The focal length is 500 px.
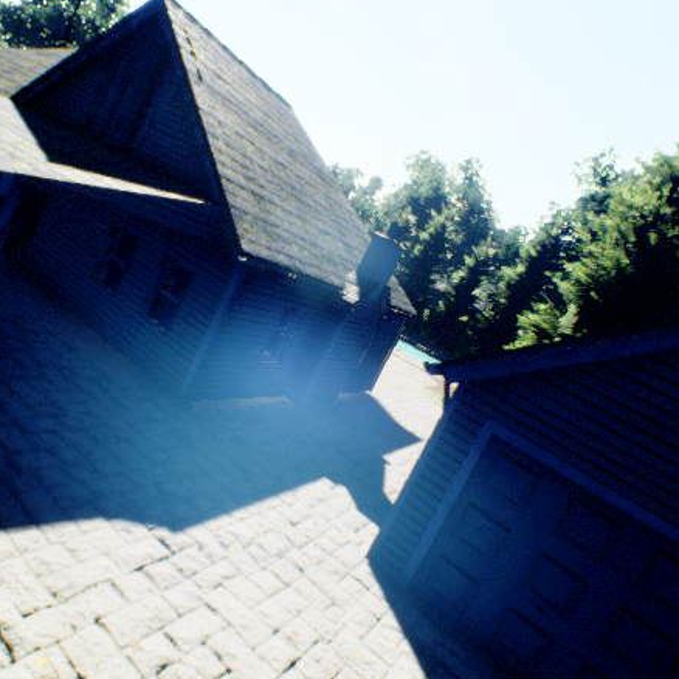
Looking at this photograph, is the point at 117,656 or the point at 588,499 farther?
the point at 588,499

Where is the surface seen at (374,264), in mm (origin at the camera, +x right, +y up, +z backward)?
(938, 2103, -13620)

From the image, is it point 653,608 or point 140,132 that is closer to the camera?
point 653,608

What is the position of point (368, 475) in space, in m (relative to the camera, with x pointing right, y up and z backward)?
(0.63, -3.07, -11.61)

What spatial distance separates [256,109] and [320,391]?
8.00 m

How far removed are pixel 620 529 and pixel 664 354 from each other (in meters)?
2.38

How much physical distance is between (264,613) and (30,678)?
260cm

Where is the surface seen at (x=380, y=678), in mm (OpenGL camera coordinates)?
(465, -3946, -6093)

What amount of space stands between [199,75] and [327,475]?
30.3 feet

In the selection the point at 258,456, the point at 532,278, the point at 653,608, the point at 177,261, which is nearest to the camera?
the point at 653,608

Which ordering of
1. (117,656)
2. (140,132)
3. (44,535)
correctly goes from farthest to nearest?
(140,132) > (44,535) > (117,656)

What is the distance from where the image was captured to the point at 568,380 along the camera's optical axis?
7198mm

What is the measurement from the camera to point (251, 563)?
268 inches

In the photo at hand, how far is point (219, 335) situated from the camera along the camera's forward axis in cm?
1012

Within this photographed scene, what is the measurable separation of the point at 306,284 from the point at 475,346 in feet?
136

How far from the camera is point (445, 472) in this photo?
7868 millimetres

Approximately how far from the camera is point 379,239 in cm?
1361

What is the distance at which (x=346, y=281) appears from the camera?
13562mm

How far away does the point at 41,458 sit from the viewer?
6.64 meters

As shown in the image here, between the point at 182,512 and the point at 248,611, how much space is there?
1746mm

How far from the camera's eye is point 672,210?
3355 centimetres

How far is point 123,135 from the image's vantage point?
11775 mm

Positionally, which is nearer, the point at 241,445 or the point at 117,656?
the point at 117,656
